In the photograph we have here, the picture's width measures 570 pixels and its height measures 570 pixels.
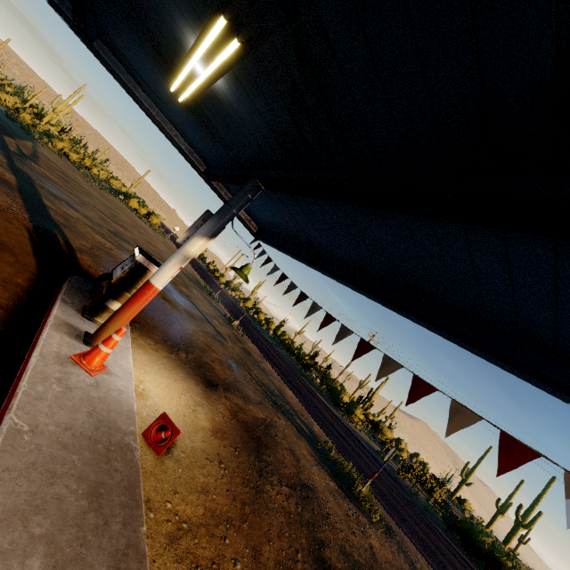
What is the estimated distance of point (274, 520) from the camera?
4.78 m

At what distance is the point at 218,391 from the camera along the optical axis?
7.43 metres

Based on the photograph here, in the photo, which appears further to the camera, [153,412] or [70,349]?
[153,412]

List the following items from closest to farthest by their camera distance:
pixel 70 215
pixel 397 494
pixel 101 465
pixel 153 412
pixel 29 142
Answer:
pixel 101 465 < pixel 153 412 < pixel 70 215 < pixel 397 494 < pixel 29 142

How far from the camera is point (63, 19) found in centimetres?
578

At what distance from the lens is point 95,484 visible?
9.15 ft

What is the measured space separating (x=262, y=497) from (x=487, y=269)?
16.8 feet

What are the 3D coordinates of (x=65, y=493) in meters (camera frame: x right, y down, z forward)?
(-1.93, 1.84, 2.51)

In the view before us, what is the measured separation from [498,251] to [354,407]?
25060 millimetres

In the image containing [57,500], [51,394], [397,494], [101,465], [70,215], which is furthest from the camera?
[397,494]

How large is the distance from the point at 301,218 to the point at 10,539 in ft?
17.0

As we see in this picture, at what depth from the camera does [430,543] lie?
10508 millimetres

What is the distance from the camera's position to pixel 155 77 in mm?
5387

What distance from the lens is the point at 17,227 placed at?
6.64 meters

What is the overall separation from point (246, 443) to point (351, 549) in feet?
9.55

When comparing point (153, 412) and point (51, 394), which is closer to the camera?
point (51, 394)

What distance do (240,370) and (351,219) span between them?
8539 mm

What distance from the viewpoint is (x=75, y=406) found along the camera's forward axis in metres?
3.38

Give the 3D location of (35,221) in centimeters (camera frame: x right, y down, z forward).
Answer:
(-677, -173, 772)

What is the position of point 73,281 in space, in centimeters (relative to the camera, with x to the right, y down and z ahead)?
(-446, -7, 601)

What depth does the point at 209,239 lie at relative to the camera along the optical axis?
16.3 feet

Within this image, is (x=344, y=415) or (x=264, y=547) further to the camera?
(x=344, y=415)

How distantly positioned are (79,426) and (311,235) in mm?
4715
